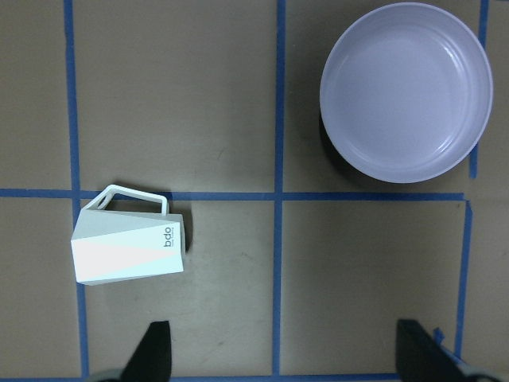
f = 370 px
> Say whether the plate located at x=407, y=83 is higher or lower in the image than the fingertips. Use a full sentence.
The plate located at x=407, y=83 is higher in the image.
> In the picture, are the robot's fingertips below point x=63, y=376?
No.
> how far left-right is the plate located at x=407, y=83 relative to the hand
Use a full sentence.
Lining my fingers up with the plate located at x=407, y=83 takes a sideways move of 165 mm to the right.
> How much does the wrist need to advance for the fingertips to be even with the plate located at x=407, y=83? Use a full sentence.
Projected onto the approach axis, the distance from the fingertips to the plate located at x=407, y=83 comes to 290 mm.
